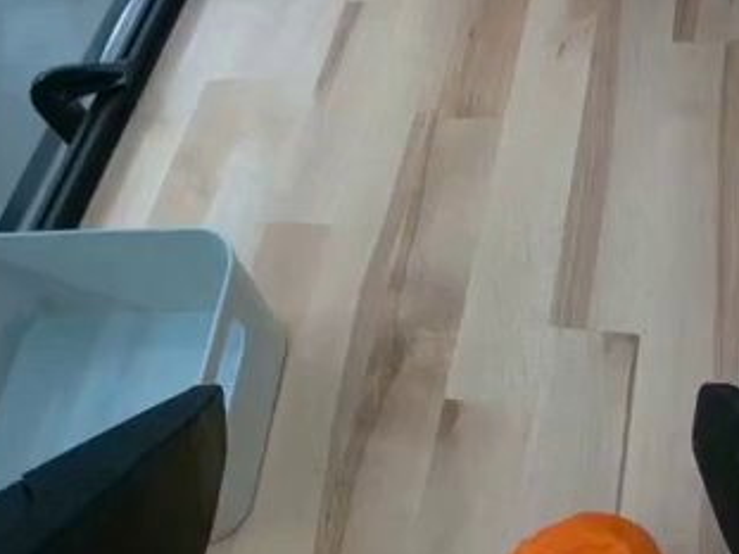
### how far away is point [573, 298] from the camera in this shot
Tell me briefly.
The distance from the camera to point [573, 298] is 37.7 cm.

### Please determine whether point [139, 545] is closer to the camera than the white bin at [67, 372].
yes

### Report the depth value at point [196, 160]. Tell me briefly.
Measured from the camera, point [196, 160] is 50.8 cm away.

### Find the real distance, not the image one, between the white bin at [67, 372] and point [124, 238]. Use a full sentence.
The real-world distance between the white bin at [67, 372] and point [124, 238] is approximately 10.1 cm.

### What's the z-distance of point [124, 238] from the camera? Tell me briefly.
The depth of point [124, 238] is 40.7 cm.

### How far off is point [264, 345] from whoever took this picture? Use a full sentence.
The distance between the camera and point [264, 345] comes out to 38.9 cm.

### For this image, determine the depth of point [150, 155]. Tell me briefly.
Looking through the camera, point [150, 155] is about 52.5 cm away.

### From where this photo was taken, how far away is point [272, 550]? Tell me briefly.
The distance between the lens and point [272, 550] is 36.6 cm.

